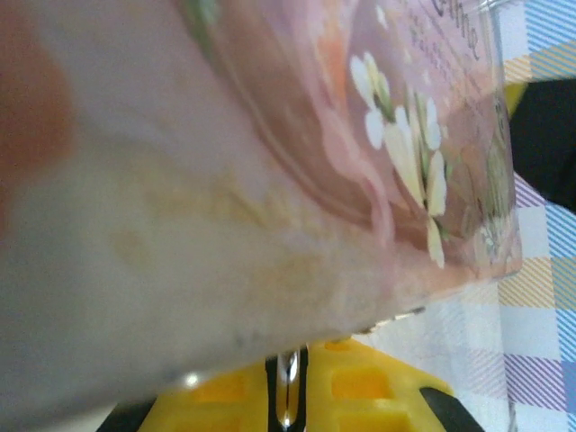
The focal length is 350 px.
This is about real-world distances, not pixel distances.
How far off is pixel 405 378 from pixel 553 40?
74.6 centimetres

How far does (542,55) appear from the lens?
0.59m

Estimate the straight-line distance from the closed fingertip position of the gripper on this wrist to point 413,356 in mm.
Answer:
221

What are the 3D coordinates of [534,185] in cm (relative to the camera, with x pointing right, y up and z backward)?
(12.7, 1.6, -17.7)

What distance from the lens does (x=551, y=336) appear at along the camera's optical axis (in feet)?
1.97

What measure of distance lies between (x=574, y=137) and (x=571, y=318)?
1.896 feet

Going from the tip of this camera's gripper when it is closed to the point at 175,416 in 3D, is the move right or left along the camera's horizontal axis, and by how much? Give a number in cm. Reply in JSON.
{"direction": "left", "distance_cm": 1.8}

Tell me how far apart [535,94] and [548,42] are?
0.58m

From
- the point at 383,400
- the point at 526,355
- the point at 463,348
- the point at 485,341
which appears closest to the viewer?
the point at 383,400

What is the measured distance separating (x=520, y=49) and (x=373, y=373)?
2.451 ft

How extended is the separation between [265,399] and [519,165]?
18.0 centimetres

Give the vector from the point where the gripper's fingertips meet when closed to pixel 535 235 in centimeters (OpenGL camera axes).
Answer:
(44.0, 0.4, -51.6)

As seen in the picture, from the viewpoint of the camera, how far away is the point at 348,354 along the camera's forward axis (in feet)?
0.25

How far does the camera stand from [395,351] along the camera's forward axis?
249 mm

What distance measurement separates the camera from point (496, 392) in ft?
1.71

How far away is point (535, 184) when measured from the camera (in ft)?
0.58

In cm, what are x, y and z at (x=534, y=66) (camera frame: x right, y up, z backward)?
(43.2, 26.0, -60.1)

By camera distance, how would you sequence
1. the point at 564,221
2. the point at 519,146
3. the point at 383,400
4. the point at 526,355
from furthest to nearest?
1. the point at 526,355
2. the point at 564,221
3. the point at 519,146
4. the point at 383,400

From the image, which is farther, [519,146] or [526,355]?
[526,355]

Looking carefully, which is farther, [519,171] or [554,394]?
[554,394]

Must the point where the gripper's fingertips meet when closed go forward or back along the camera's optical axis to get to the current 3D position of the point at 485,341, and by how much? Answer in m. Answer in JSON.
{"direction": "forward", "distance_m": 0.394}

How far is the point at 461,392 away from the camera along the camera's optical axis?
37.3cm

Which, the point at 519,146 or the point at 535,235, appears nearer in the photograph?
the point at 519,146

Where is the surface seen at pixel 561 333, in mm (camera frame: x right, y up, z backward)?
(471, -197, -592)

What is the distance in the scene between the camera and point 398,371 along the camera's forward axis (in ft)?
0.23

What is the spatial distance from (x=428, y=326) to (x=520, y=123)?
0.20 meters

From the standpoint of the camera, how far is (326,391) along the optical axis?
6.2cm
